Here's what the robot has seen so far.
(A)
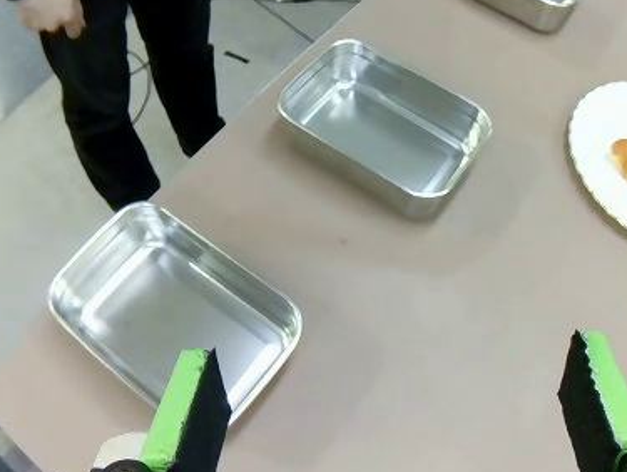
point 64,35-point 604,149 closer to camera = point 604,149
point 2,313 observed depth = 56.9 in
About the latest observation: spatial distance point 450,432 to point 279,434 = 5.4 in
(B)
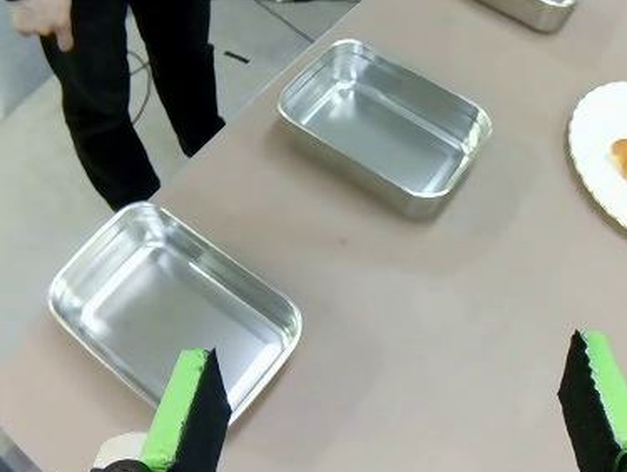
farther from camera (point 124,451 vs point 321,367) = point 321,367
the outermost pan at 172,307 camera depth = 19.8 in
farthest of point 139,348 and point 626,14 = point 626,14
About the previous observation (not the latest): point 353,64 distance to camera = 23.6 in
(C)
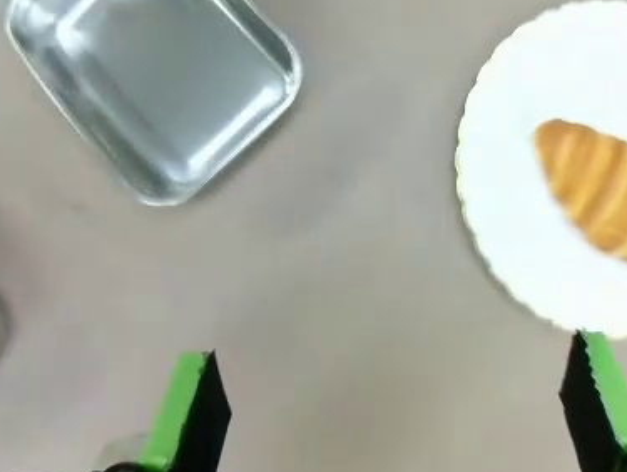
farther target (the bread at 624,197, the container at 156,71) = the container
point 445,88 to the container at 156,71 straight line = 7.7 in
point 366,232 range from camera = 15.3 in
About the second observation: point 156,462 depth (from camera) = 4.1 in
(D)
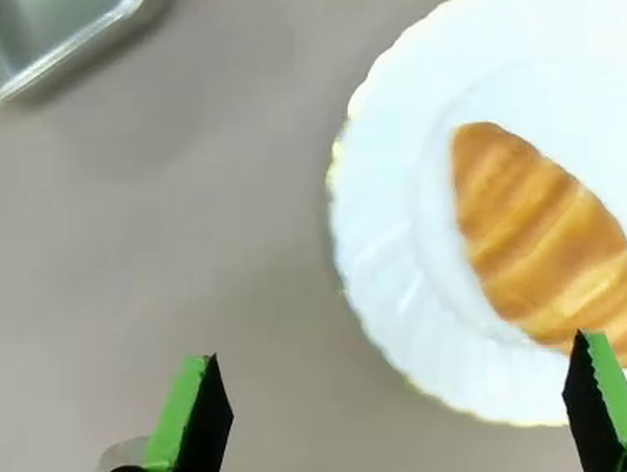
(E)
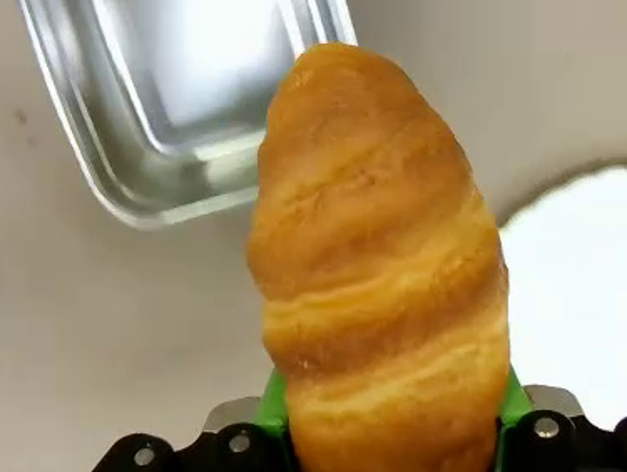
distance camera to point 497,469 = 4.4 in
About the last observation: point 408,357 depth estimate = 4.1 in
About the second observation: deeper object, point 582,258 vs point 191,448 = point 582,258
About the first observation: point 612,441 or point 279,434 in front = point 612,441
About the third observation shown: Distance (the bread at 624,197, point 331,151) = 7.4 in
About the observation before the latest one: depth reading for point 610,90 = 10.6 in
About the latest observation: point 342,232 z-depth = 4.1 in
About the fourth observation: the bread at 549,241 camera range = 9.8 in
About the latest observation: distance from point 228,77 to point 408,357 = 8.6 in
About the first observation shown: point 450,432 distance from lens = 18.3 in
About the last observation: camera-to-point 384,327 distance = 4.2 in
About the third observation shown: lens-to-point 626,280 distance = 14.4 in
